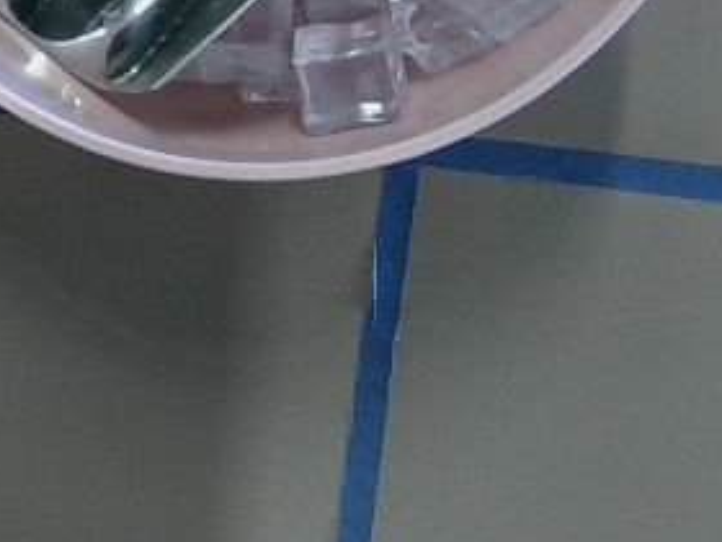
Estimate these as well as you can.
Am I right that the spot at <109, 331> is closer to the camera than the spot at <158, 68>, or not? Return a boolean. false
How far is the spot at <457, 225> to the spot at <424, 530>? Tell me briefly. About 8.5 cm, straight-line.
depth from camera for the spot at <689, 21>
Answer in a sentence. The camera is 34.1 cm from the spot at <689, 21>.
